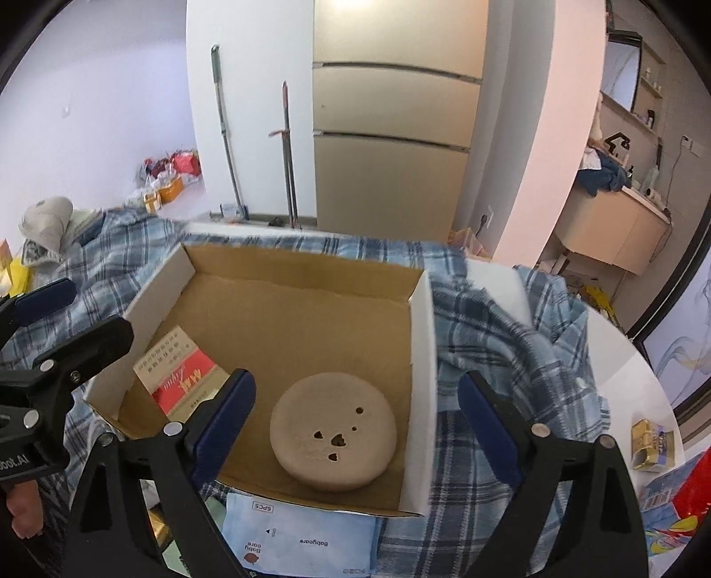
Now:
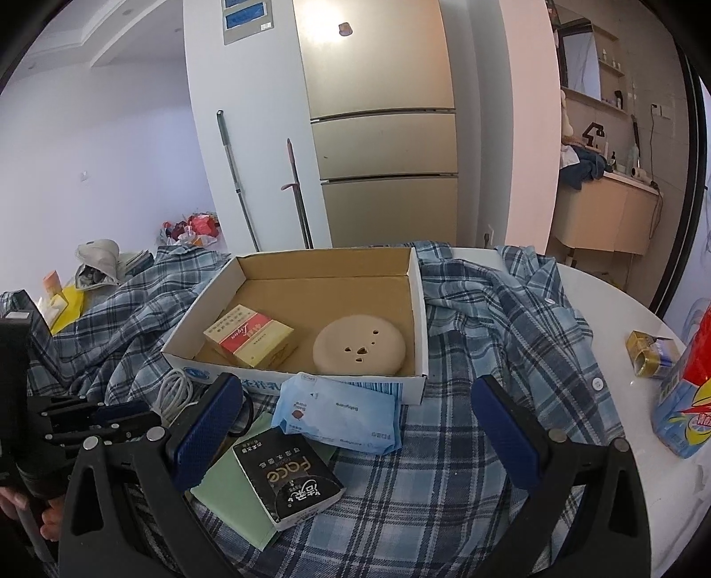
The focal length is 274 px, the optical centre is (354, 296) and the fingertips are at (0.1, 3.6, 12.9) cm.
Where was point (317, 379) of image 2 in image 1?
[274, 508]
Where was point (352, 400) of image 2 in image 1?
[321, 533]
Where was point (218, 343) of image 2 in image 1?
[148, 391]
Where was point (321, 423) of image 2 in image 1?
[281, 566]
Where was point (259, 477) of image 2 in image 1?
out of view
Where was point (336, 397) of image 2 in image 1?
[300, 532]
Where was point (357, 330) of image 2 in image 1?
[335, 404]
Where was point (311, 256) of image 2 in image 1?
[280, 260]
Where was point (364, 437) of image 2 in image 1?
[333, 575]
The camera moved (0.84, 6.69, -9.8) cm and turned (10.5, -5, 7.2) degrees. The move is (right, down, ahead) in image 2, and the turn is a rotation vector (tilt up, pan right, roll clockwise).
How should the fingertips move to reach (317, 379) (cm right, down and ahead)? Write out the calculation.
Same point in image 1: (274, 508)
Lens distortion: too large to triangulate
Estimated depth ≈ 17.8 cm
Right of the camera ≈ -2.5 cm
Down from the camera ≈ 5.6 cm
From the fingertips = (right, down, depth) - fingertips = (-2.5, 5.6, 17.8) - (0.1, 3.6, 12.9) = (-2.6, 2.0, 4.9) cm
Would the fingertips close on that exact spot? no
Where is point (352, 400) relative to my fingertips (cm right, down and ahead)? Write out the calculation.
Same point in image 1: (321, 533)
Lens distortion: too large to triangulate
Estimated depth ≈ 17.3 cm
Right of the camera ≈ -0.1 cm
Down from the camera ≈ 6.9 cm
From the fingertips = (right, down, depth) - fingertips = (-0.1, 6.9, 17.3) - (0.1, 3.6, 12.9) = (-0.2, 3.3, 4.4) cm
Would the fingertips close on that exact spot? no
